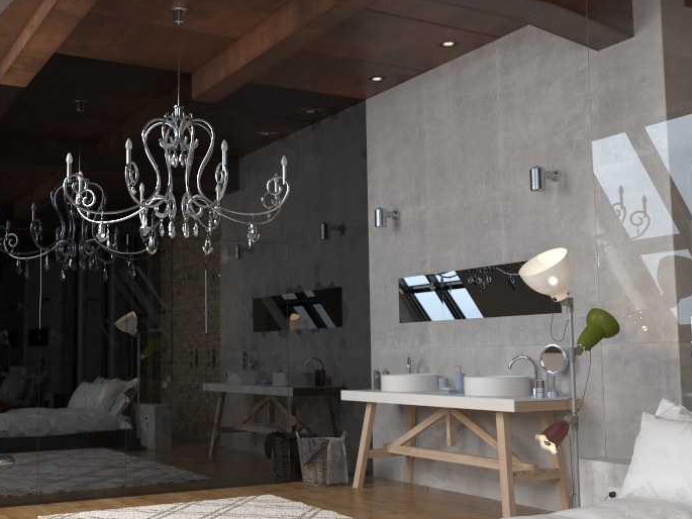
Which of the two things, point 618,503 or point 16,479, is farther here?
point 16,479

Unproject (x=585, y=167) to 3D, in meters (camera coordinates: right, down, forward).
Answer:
(1.55, -0.60, 5.95)

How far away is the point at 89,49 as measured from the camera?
6.66 meters

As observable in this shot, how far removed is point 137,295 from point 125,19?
6.83 feet

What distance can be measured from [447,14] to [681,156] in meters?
2.23

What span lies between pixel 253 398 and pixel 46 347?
5.70 feet

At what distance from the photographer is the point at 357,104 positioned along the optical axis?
8.15 m

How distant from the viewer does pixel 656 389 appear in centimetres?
464

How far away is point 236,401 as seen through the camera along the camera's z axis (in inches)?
284

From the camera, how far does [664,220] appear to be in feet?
15.2

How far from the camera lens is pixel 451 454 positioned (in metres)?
6.53

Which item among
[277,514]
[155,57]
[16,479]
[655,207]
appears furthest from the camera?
[155,57]

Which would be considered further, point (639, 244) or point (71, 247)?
point (71, 247)

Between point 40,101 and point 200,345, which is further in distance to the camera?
point 200,345

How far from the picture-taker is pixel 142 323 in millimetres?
6859

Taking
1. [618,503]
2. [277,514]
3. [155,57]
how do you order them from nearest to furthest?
[618,503] → [277,514] → [155,57]

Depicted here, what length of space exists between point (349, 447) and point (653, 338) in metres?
3.64

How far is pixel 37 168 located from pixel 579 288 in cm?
395

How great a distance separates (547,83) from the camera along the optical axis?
6.27 metres

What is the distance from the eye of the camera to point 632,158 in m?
4.83

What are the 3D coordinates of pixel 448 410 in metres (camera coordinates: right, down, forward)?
(0.74, 1.10, 6.57)

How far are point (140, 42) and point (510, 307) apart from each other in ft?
10.9

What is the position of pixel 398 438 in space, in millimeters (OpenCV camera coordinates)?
(438, 1506, 7554)
